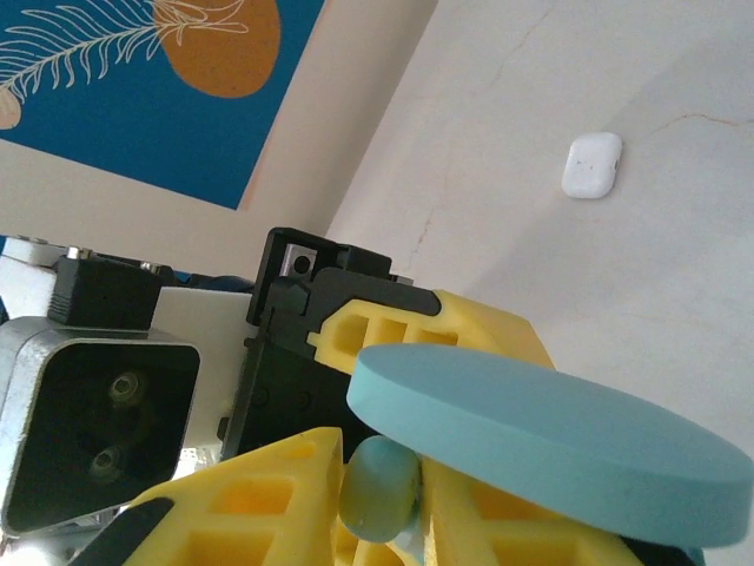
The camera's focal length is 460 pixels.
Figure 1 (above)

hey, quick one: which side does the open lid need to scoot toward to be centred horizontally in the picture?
left
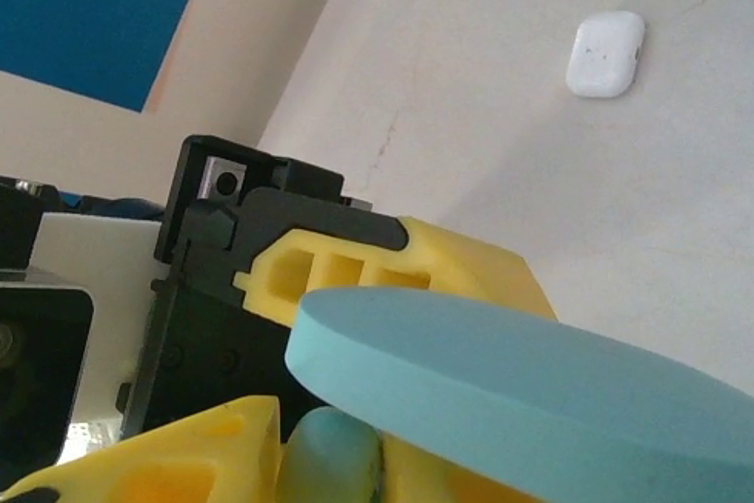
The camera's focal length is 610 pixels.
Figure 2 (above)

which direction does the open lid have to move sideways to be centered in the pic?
left
